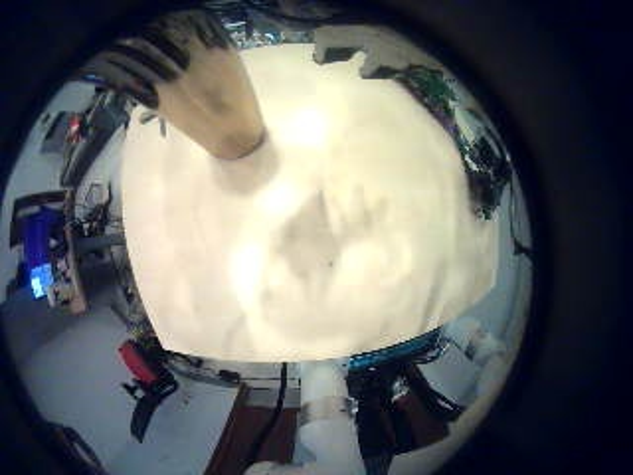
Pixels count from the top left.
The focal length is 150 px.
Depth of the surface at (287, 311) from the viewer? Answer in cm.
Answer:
roughly 24.0 centimetres
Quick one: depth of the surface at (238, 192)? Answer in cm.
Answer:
roughly 21.5 centimetres
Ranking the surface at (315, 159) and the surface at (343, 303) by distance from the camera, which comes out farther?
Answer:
the surface at (343, 303)
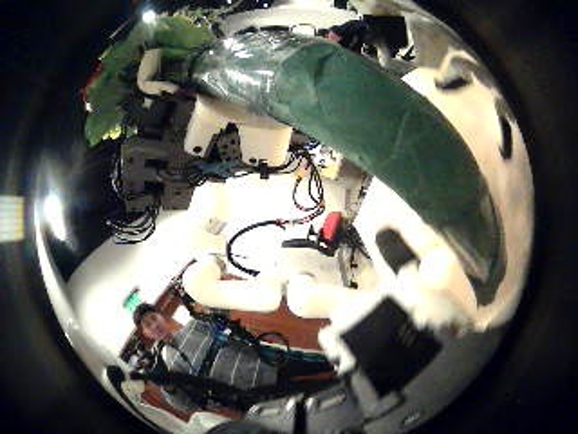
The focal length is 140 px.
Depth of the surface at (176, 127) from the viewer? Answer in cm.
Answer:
roughly 8.1 centimetres
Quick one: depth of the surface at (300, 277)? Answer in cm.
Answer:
roughly 40.0 centimetres
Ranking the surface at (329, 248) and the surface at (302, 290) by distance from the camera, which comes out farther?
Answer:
the surface at (329, 248)
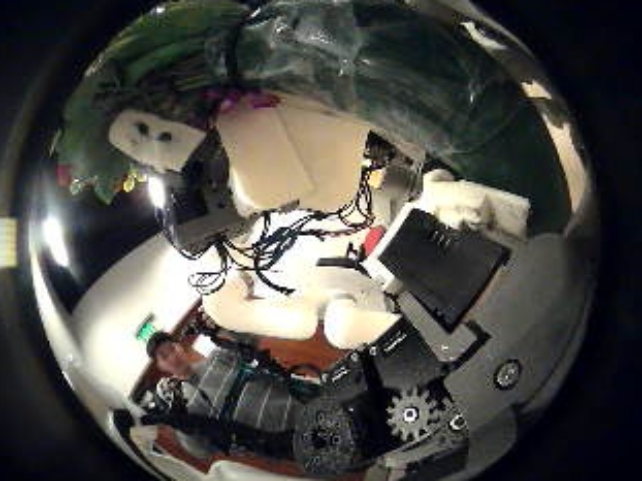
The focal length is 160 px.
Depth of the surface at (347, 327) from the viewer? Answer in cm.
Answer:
roughly 32.3 centimetres
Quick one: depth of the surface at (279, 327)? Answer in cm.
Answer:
roughly 37.2 centimetres
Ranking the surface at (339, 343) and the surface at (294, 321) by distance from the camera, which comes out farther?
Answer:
the surface at (294, 321)
